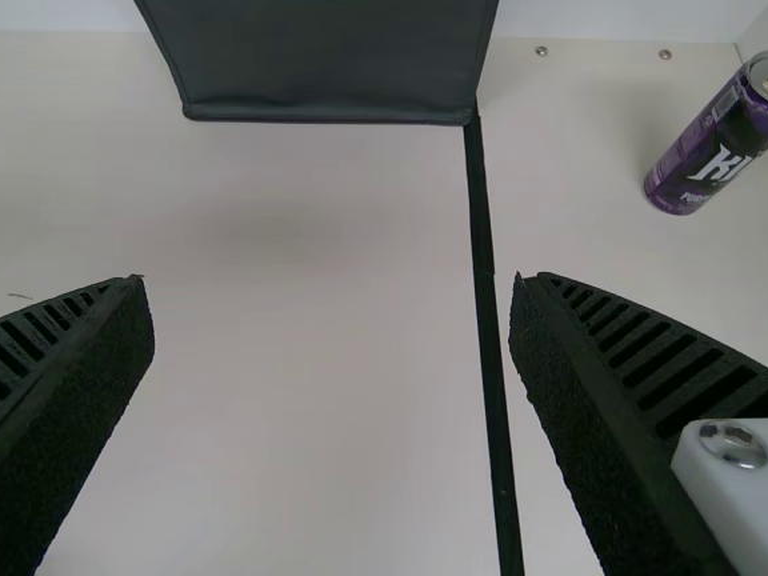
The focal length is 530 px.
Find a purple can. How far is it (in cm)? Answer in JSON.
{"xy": [748, 116], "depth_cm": 37.8}
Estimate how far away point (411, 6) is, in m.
0.420
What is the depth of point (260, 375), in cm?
43.0
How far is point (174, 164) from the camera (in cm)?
51.6
